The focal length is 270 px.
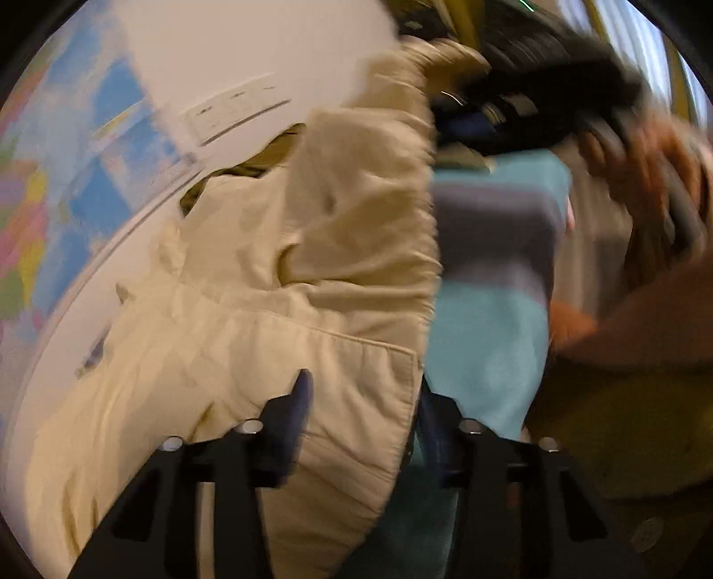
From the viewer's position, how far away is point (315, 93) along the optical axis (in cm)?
56.5

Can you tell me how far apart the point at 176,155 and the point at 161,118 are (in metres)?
0.091

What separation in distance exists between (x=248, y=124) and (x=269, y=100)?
9.0 centimetres

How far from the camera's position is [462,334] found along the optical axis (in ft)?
0.511

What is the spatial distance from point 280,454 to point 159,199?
53.1cm

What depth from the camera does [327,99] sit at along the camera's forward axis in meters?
0.596

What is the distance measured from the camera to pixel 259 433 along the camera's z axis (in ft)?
0.236

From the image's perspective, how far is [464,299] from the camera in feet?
0.570

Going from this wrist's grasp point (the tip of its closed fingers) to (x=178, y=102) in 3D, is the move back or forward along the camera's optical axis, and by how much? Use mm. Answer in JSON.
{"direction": "forward", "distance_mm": 210}

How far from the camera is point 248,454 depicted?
64mm

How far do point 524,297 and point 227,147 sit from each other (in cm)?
58.4

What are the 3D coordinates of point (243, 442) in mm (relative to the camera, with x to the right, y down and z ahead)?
(-32, 39, 66)

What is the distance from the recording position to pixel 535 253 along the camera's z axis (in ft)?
0.600

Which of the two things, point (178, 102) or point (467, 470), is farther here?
point (178, 102)

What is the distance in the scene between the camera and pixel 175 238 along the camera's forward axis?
36.1 cm

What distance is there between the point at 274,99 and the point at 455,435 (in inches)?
27.92

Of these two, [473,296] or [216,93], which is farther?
[216,93]

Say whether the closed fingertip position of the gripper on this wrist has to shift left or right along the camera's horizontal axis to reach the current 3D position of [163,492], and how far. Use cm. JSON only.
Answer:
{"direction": "left", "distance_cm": 4.7}

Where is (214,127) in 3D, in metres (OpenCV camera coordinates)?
(-0.291, -0.365, 0.420)

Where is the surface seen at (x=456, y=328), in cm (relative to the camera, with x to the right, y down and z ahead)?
(6.1, 1.4, 16.0)

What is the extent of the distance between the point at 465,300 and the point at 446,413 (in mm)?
107

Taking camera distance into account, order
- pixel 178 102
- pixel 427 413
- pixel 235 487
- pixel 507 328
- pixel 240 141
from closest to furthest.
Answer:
pixel 235 487
pixel 427 413
pixel 507 328
pixel 178 102
pixel 240 141

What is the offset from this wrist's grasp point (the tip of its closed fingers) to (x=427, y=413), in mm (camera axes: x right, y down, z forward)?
(24, 2, -45)

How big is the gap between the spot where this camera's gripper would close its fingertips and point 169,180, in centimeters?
51.8

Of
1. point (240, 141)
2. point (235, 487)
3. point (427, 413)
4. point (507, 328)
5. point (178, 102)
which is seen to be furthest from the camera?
point (240, 141)

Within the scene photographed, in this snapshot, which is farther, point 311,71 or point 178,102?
point 311,71

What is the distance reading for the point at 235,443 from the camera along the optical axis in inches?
2.56
